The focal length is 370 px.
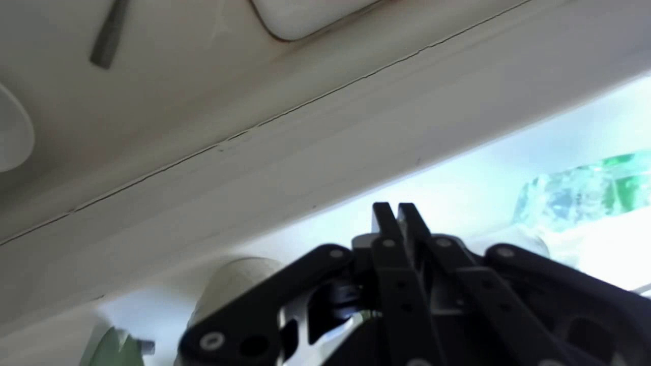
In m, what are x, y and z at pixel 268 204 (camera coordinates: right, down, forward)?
(-0.039, 0.013, 0.247)

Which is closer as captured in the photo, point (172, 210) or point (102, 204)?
point (172, 210)

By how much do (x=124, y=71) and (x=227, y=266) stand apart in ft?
0.94

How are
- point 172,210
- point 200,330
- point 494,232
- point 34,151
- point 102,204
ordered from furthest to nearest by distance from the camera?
point 34,151, point 102,204, point 172,210, point 494,232, point 200,330

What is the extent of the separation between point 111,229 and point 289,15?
10.48 inches

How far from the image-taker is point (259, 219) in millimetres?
237

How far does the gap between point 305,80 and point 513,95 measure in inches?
7.57

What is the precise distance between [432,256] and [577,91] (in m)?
0.16

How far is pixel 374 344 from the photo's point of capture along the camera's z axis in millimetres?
85

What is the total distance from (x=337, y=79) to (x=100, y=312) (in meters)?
0.27

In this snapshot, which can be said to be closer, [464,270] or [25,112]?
[464,270]

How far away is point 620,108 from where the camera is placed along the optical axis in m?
0.21

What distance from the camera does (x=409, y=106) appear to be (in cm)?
28.4

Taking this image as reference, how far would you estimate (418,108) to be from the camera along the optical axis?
275 mm

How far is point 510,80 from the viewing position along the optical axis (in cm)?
25.5

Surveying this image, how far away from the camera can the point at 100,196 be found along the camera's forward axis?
0.39 metres

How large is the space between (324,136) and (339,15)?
6.58 inches

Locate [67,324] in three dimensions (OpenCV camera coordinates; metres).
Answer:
(-0.170, 0.091, 0.244)

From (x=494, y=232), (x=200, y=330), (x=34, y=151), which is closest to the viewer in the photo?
(x=200, y=330)

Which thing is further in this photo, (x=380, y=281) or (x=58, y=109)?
(x=58, y=109)

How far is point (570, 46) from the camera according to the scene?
10.09 inches

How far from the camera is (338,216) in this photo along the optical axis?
0.23 metres

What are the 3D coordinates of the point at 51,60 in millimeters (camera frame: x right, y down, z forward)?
(-282, -128, 382)
